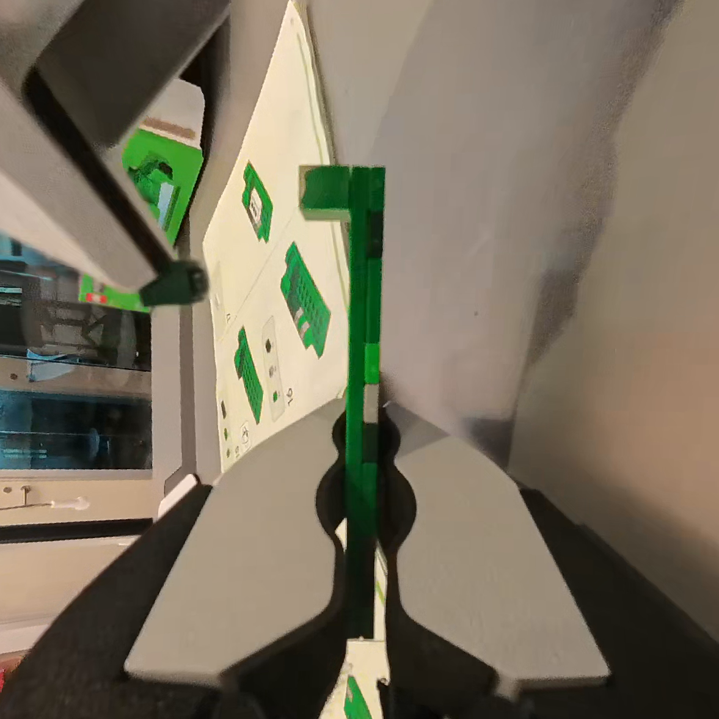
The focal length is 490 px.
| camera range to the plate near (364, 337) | 99 mm |
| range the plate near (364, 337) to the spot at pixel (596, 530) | 64 mm |
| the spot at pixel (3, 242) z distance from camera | 4743 mm |
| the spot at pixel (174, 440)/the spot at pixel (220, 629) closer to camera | the spot at pixel (220, 629) |
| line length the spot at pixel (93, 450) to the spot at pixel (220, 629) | 4246 mm |
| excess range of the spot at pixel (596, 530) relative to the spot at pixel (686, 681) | 44 mm |
